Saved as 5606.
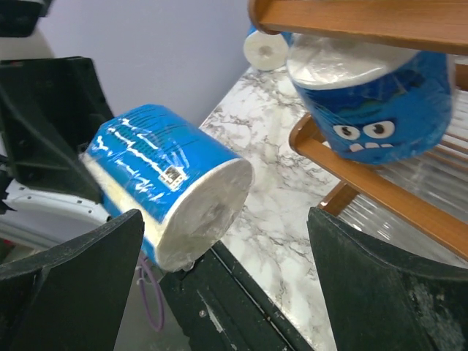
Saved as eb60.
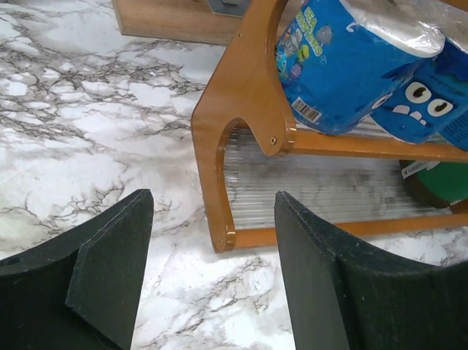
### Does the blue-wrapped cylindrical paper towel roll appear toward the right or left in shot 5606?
right

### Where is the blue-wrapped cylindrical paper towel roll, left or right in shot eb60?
right

